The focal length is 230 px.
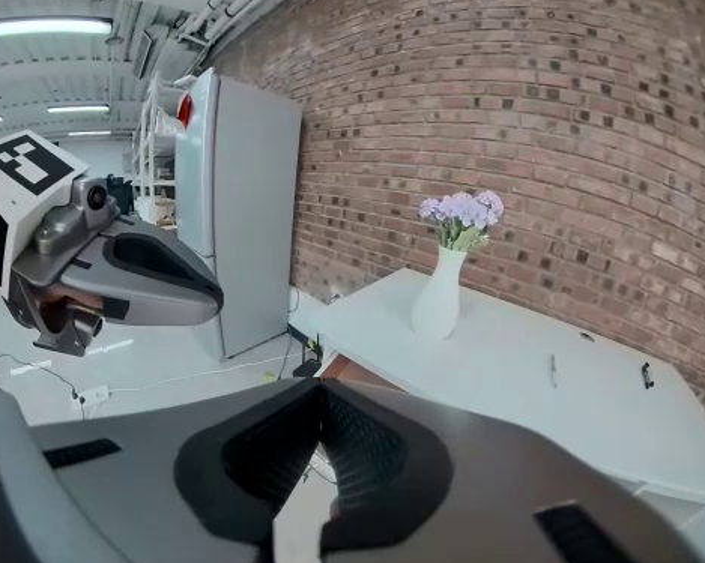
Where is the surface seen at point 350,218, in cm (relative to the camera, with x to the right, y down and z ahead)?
(-0.5, -32.8, 115.7)

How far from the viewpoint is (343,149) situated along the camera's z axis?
3.521 feet

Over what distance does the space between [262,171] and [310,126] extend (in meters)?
0.431

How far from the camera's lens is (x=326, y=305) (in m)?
1.406

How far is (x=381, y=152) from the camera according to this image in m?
0.967

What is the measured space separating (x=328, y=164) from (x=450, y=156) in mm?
643

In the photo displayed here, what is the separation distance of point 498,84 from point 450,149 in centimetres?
32.0

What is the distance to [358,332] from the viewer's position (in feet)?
1.678

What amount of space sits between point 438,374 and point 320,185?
1130 millimetres

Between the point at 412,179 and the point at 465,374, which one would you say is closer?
the point at 465,374

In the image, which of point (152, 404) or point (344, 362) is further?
point (152, 404)

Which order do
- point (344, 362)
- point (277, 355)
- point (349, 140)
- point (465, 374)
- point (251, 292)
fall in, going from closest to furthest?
point (465, 374)
point (344, 362)
point (349, 140)
point (251, 292)
point (277, 355)

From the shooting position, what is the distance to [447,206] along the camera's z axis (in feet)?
1.423

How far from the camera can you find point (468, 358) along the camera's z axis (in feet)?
1.557

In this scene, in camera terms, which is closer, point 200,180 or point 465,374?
point 465,374

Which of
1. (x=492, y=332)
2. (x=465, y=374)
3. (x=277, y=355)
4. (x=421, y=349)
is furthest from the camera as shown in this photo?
(x=277, y=355)

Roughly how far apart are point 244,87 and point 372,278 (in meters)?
1.128

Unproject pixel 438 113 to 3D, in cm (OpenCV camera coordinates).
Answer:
(36.7, -67.5, 77.7)

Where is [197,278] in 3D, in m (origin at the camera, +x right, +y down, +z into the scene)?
(-0.109, -0.001, 0.139)

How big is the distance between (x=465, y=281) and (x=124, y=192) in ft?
16.114

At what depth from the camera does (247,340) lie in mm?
1340

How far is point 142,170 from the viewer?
186.3cm

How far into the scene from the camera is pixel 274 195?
114.9cm
